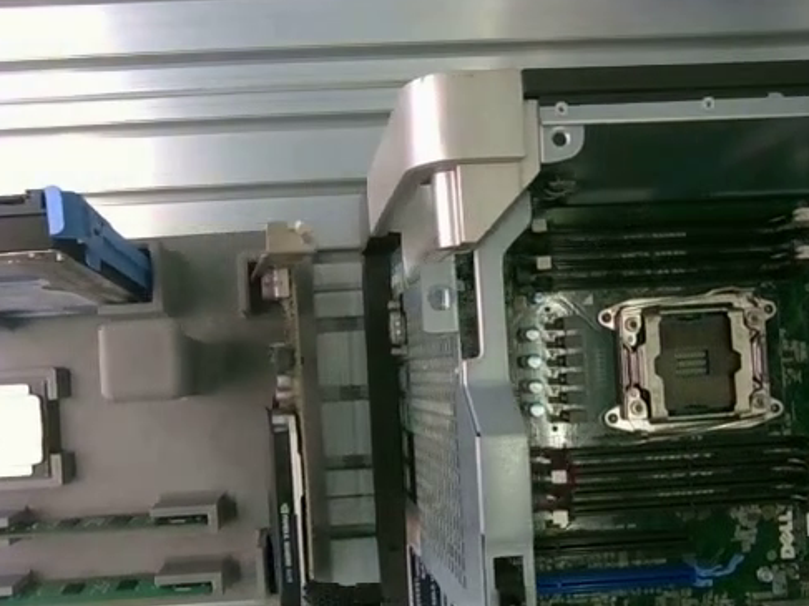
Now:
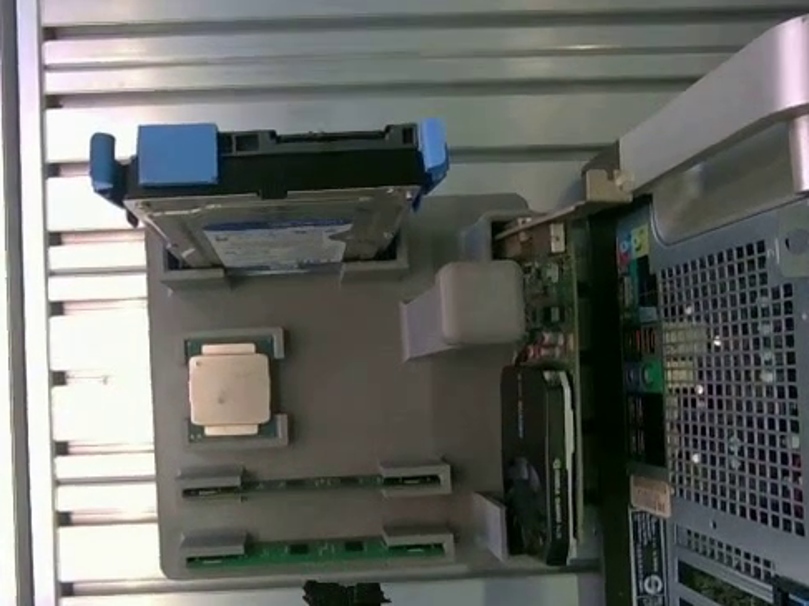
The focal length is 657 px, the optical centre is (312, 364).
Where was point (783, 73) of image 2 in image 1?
[412, 132]
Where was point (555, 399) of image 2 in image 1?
[283, 443]
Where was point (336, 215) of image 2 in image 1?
[17, 273]
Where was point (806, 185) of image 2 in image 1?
[444, 241]
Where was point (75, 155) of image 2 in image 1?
out of view
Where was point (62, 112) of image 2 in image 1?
out of view
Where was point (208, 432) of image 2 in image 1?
out of view
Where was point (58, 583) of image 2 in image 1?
out of view
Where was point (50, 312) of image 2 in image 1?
out of view
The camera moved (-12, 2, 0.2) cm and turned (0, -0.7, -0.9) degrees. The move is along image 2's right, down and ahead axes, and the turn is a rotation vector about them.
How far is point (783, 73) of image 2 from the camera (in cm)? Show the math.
Match in image 1: (412, 132)
Lens distortion: small
Without the rotation = (412, 132) rotated by (0, 0.7, 0.9) degrees = (424, 133)
Parallax in x = 424 - 783 = -359 px
Pixels from centre = 424 - 312 = 112 px
Depth = (focal length * move right - pixels from centre * move ahead) / parallax = (657 * (-12) - 112 * 0.2) / (-359) = (-7884 - 22.4) / (-359) = -7906.4 / (-359) = 22.0 cm
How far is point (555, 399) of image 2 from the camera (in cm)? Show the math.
Match in image 1: (283, 443)
Lens distortion: small
Without the rotation = (283, 443) rotated by (0, 0.7, 0.9) degrees = (290, 443)
Parallax in x = 290 - 555 = -265 px
Pixels from centre = 290 - 312 = -22 px
Depth = (focal length * move right - pixels from centre * move ahead) / parallax = (657 * (-12) - (-22) * 0.2) / (-265) = (-7884 - (-4.4)) / (-265) = -7879.6 / (-265) = 29.7 cm
